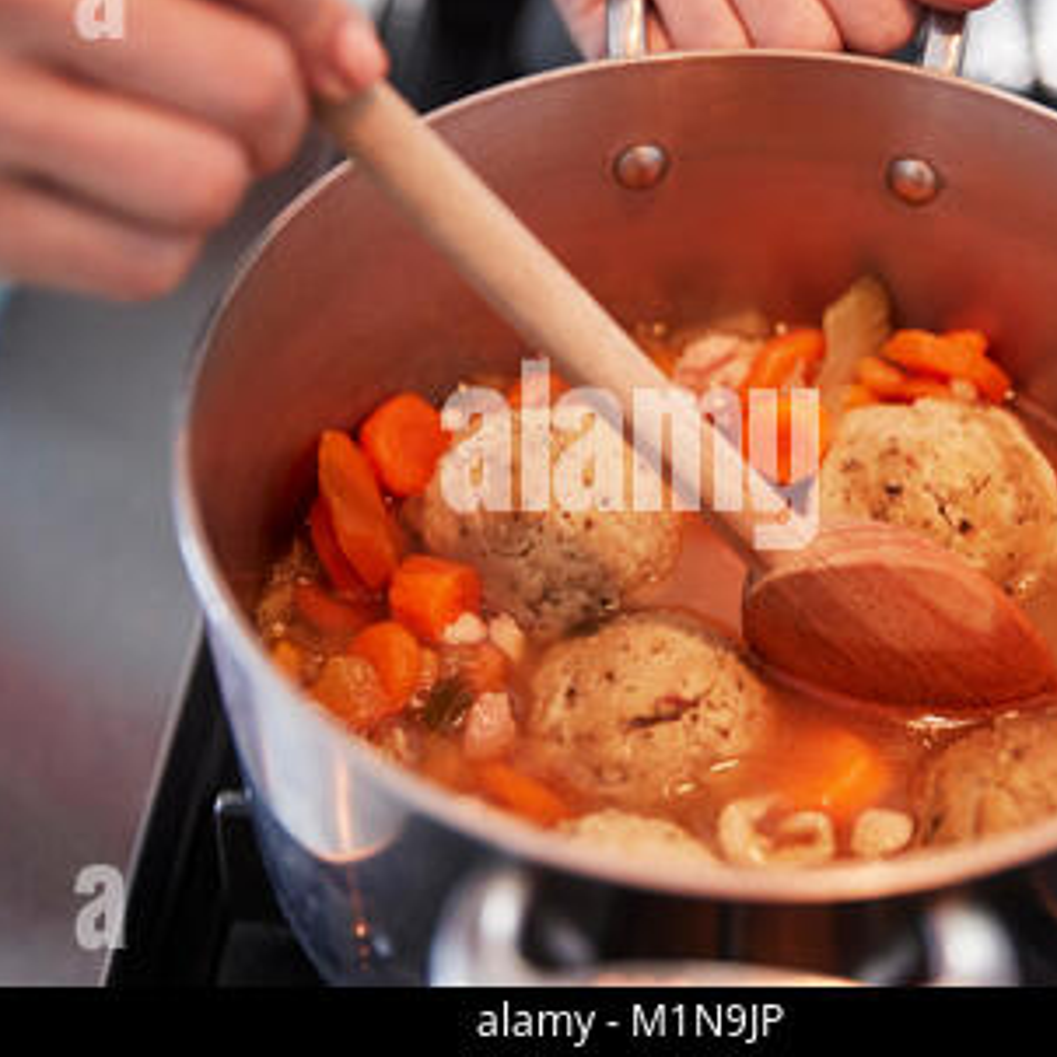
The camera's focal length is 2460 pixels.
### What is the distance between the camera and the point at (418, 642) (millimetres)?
586 millimetres

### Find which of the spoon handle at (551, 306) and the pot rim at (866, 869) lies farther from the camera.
the spoon handle

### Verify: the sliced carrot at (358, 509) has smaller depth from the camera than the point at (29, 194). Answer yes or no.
no

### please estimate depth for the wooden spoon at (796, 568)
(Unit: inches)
21.4 inches

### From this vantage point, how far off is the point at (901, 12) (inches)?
24.2 inches

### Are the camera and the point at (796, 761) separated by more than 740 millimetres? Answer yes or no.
no

